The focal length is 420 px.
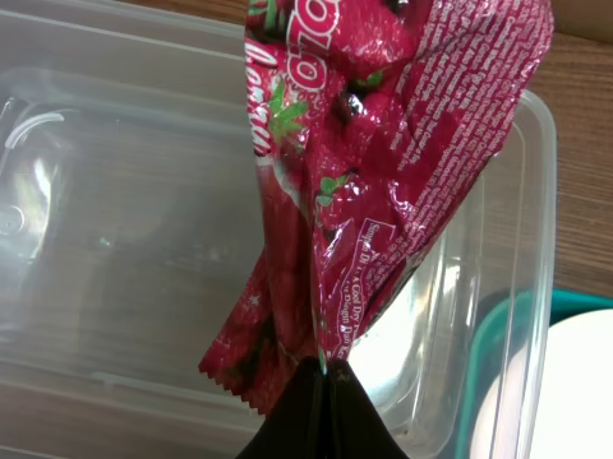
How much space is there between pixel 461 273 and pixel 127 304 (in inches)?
8.22

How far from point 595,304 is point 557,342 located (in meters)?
0.04

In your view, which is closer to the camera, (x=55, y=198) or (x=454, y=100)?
(x=454, y=100)

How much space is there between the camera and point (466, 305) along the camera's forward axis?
0.834ft

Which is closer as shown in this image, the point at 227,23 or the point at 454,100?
the point at 454,100

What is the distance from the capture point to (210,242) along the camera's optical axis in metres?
0.26

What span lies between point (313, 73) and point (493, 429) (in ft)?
0.78

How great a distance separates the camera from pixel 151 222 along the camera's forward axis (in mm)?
266

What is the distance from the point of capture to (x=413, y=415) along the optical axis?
9.58 inches

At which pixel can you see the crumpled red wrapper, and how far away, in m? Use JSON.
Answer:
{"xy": [362, 191], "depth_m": 0.089}

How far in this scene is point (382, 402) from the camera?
0.24 m

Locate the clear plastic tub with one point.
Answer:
[68, 255]

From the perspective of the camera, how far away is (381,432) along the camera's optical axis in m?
0.06

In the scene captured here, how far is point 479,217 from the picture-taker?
0.871 ft

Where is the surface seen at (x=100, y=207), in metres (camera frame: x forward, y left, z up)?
(0.268, 0.130, 0.014)

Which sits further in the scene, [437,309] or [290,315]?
[437,309]

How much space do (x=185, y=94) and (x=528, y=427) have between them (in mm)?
297

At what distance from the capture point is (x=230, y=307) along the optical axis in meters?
0.26

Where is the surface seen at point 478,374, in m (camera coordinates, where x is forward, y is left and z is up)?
(0.235, -0.100, -0.084)
